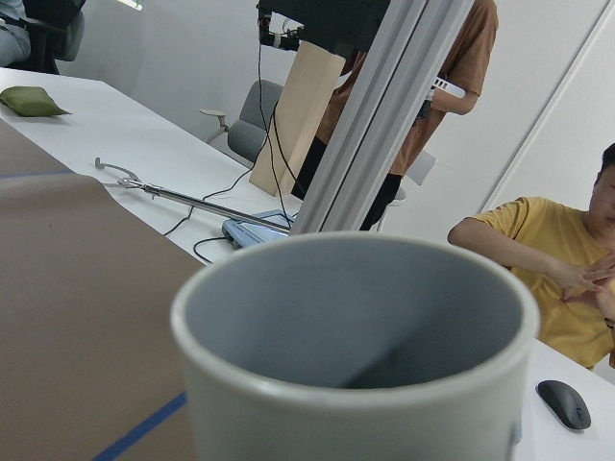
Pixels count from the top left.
camera proximity the spot at (76, 425) vs the spot at (510, 238) = the spot at (76, 425)
distance camera to the spot at (520, 105) = 2.063 m
depth of the spot at (200, 420) = 0.098 m
the spot at (221, 400) distance to camera = 0.089 m
the spot at (507, 343) depth (from camera) = 0.122 m
distance from camera to the spot at (585, 284) = 1.116 m
real distance the spot at (200, 420) to the spot at (510, 238) = 1.302 m
